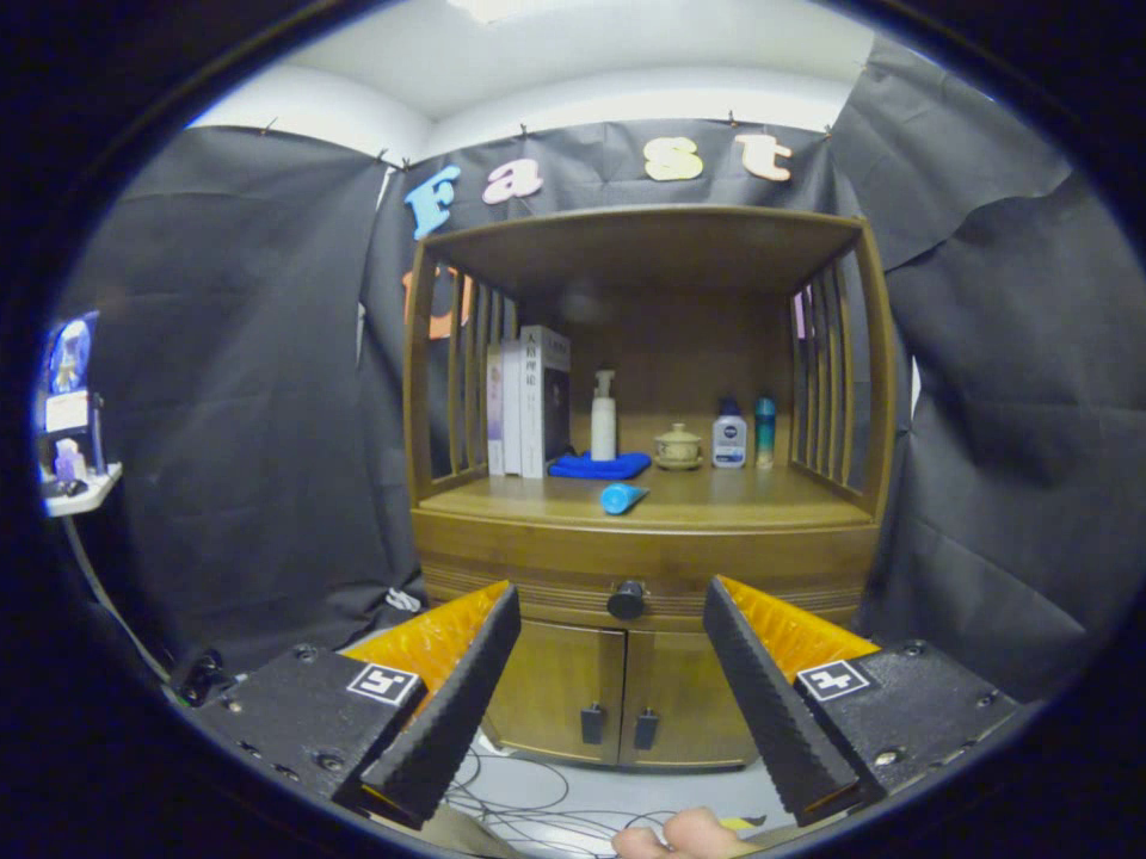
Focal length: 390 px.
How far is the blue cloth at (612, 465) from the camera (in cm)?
63.9
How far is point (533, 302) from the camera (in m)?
0.72
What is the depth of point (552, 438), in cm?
63.6
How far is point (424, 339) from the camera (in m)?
0.45
